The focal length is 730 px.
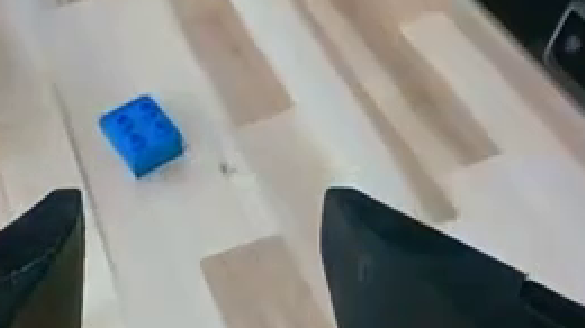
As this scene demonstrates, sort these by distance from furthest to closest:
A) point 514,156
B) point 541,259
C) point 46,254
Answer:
1. point 514,156
2. point 541,259
3. point 46,254

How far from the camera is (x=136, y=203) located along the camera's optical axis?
40.1 centimetres

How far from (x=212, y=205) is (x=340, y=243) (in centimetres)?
30.4

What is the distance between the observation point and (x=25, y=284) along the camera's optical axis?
0.071 meters

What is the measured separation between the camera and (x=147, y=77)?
457 mm

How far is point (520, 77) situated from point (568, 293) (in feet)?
0.455

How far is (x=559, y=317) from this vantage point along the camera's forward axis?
0.243ft

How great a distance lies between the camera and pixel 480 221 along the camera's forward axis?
40.5 centimetres

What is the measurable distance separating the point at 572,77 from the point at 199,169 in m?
0.215

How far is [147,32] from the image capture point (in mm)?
481

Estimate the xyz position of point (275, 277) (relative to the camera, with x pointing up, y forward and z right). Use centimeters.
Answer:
(-5.7, 38.0, -1.1)

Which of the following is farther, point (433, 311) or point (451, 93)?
point (451, 93)

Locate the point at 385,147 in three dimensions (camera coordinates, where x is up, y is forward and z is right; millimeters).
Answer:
(10, 431, 49)

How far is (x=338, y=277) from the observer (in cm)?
10.5

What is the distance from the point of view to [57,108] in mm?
439

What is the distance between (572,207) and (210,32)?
23.3 cm

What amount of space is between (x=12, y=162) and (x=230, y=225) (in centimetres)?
13.6

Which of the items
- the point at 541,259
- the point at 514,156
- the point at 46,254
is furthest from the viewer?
the point at 514,156

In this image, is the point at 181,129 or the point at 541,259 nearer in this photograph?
the point at 541,259

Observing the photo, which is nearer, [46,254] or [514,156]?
[46,254]

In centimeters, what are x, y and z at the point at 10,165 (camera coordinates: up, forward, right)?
(-0.2, 41.2, -16.7)

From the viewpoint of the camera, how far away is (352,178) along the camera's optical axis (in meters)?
0.417

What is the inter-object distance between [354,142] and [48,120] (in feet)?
0.604
